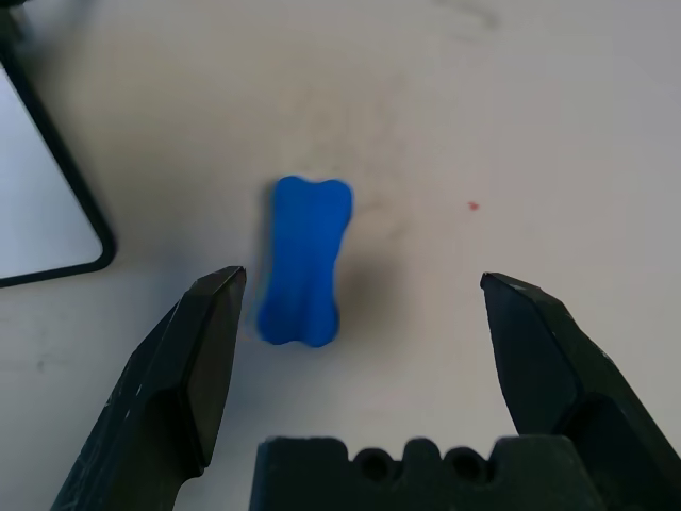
Ignore everything else; how wide is the eraser? around 32 mm
The eraser, length end to end? around 63 mm
